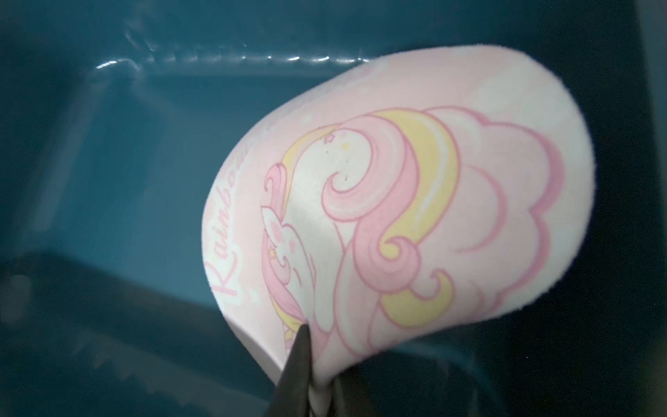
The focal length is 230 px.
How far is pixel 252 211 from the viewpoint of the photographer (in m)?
0.108

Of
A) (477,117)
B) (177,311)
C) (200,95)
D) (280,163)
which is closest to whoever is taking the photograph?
(477,117)

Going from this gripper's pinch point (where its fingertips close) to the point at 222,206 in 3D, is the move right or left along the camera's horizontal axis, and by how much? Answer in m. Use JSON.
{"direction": "left", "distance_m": 0.055}

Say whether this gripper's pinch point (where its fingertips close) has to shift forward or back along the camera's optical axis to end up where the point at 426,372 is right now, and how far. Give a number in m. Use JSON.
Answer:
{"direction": "forward", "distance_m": 0.025}

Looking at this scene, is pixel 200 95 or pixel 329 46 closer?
pixel 329 46

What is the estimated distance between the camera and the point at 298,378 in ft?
0.218

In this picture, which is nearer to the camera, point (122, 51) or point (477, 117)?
point (477, 117)

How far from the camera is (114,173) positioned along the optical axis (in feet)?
0.591

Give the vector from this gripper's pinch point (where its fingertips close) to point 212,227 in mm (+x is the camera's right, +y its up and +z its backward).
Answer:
(-62, 40, -33)

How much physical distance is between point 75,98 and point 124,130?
0.163ft

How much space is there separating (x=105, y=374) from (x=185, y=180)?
0.126 meters

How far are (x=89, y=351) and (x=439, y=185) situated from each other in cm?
23.0

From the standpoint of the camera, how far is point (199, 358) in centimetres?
14.2

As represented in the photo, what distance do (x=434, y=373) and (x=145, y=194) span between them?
0.697 feet

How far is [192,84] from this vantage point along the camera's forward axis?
182 millimetres

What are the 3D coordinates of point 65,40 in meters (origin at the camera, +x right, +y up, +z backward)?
(-0.189, 0.112, -0.170)

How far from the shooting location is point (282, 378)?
2.68 inches

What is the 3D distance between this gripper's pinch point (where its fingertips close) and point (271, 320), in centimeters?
2.5

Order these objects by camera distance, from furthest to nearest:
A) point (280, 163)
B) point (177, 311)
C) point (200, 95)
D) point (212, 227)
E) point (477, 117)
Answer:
point (200, 95) → point (177, 311) → point (212, 227) → point (280, 163) → point (477, 117)

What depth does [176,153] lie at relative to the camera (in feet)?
0.563

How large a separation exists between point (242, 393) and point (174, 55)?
22.6cm

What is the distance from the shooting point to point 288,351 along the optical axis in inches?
3.68

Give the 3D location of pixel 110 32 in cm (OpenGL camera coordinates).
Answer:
(-15.8, 12.0, -17.3)

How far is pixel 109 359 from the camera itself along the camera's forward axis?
15.2cm

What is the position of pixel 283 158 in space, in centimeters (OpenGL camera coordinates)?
(-1.6, 1.8, -9.6)

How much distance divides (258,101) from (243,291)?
120mm

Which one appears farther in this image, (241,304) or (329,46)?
(329,46)
